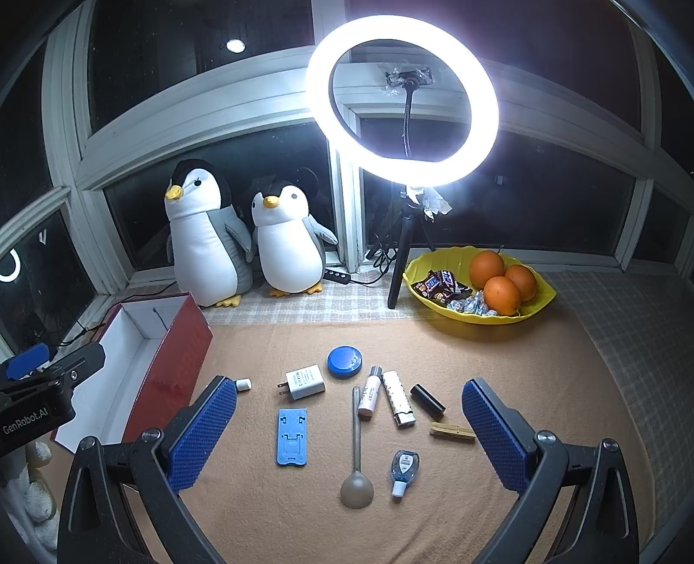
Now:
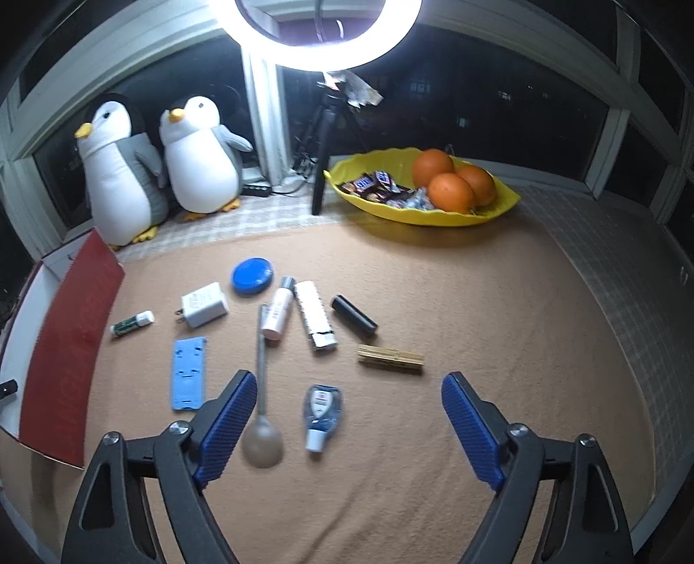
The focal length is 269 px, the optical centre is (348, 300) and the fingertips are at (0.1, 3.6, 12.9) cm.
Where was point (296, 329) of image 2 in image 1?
[383, 408]
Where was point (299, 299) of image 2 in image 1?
[387, 385]
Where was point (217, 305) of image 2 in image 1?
[319, 384]
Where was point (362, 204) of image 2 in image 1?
[432, 305]
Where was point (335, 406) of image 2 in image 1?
[414, 465]
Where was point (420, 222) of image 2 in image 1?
[477, 322]
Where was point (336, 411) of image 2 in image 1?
[415, 469]
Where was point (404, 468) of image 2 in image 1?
[458, 508]
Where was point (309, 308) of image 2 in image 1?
[394, 393]
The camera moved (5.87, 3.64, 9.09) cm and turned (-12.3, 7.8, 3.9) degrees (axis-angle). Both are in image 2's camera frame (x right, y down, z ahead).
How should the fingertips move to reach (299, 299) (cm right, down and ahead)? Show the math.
Same point in image 1: (387, 385)
Lens distortion: small
Without the rotation = (387, 385) rotated by (12.3, -7.8, -3.9) degrees = (353, 323)
Disparity in x = 353 - 299 = 54 px
Pixels from centre = 353 - 348 = 5 px
Depth = (focal length × move right - pixels from centre × move ahead) / disparity = (269 × 5.87 - 5 × 9.09) / 54 = (1579.03 - 45.45) / 54 = 1533.58 / 54 = 28.4 cm
Right of the camera = (x - centre x) × depth / focal length = (299 - 348) × 28.4 / 269 = -5.2 cm
Down from the camera = (y - centre y) × depth / focal length = (299 - 300) × 28.4 / 269 = -0.1 cm
Offset = (right, down, depth) - fingertips = (-5.2, -0.1, 28.4) - (0.1, 3.6, 12.9) = (-5.3, -3.7, 15.5) cm
Between the fingers? no
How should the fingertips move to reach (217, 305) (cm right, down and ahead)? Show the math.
Same point in image 1: (319, 384)
Lens distortion: too large to triangulate
Depth ≈ 26.7 cm
Right of the camera ≈ -14.1 cm
Down from the camera ≈ 0.5 cm
Offset = (right, down, depth) - fingertips = (-14.1, 0.5, 26.7) - (0.1, 3.6, 12.9) = (-14.2, -3.1, 13.8) cm
Between the fingers? no
